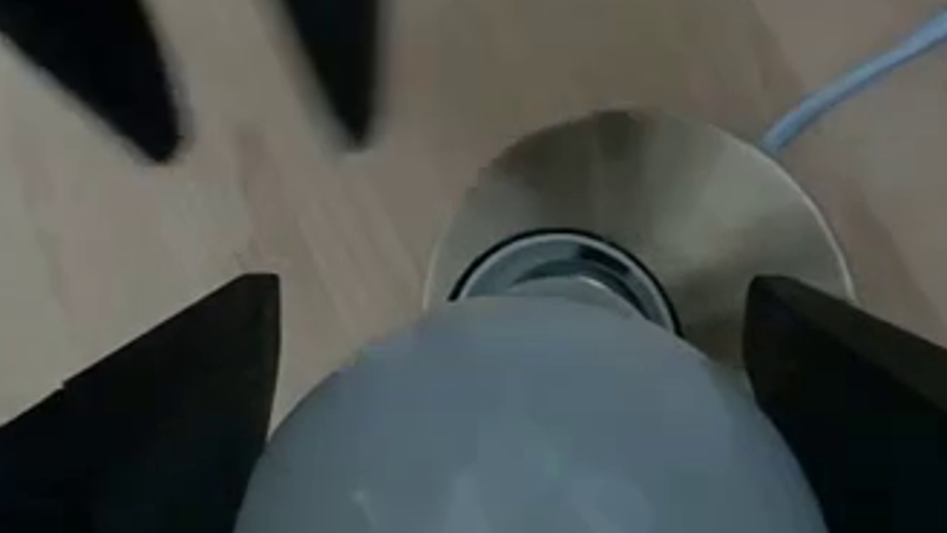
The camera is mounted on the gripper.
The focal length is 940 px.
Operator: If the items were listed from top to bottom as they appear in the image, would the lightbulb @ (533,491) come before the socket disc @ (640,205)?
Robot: no
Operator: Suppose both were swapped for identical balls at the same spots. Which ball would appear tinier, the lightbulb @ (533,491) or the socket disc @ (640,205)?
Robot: the socket disc
